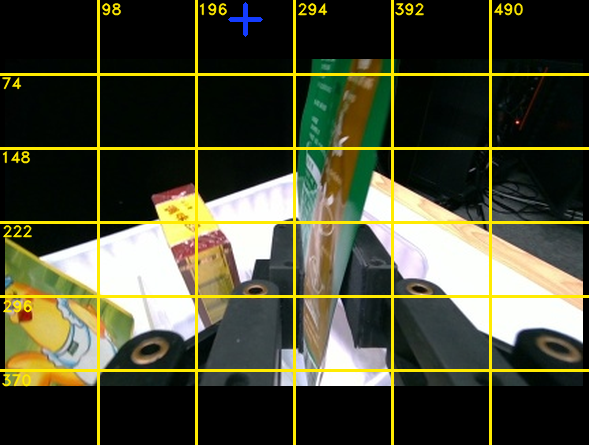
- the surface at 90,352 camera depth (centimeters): 15.4
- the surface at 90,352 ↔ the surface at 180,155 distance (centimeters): 97.2
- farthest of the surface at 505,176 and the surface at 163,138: surface at 505,176
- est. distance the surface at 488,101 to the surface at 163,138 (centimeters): 123.4
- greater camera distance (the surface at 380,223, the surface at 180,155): surface at 180,155
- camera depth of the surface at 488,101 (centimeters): 116.7
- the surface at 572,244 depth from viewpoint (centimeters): 126.4
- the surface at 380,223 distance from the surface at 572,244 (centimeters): 156.6
